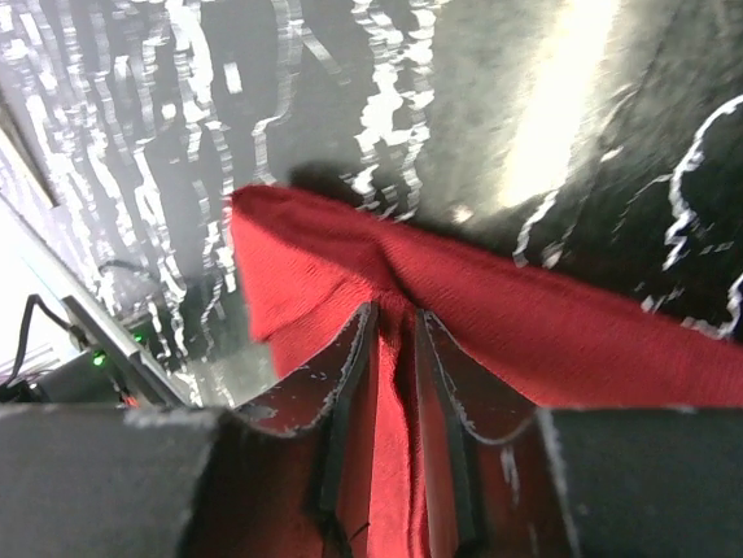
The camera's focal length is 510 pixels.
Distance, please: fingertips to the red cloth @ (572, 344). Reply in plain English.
Straight-line range from the fingertips to the red cloth @ (572, 344): 0.052 meters.

